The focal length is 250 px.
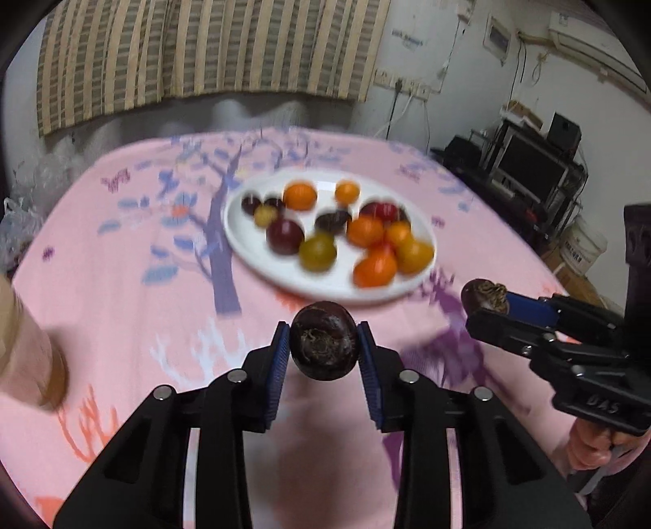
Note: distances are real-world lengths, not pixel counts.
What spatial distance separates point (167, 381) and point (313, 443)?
0.386 ft

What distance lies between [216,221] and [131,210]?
0.144 m

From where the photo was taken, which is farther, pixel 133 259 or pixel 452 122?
pixel 452 122

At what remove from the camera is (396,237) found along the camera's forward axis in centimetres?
26.7

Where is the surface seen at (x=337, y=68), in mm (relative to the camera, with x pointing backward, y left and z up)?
(-732, -60, 758)

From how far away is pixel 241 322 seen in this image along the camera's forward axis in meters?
0.203

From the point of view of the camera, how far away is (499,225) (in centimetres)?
42.5

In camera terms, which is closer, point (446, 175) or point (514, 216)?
point (446, 175)

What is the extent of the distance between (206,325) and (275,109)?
38.37 inches

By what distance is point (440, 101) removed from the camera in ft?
3.362

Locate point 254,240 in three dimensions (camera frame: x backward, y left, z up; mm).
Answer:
(-268, 75, 30)

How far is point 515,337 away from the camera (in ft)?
0.291

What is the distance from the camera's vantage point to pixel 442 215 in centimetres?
40.8

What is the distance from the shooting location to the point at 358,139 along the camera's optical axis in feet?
2.075

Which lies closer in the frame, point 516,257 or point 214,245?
point 214,245

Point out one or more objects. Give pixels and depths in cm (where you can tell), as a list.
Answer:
- dark mangosteen (324, 346): 10.9 cm
- fruit-filled white plate (260, 260)

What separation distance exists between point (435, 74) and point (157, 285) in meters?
1.434

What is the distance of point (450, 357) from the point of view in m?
0.209
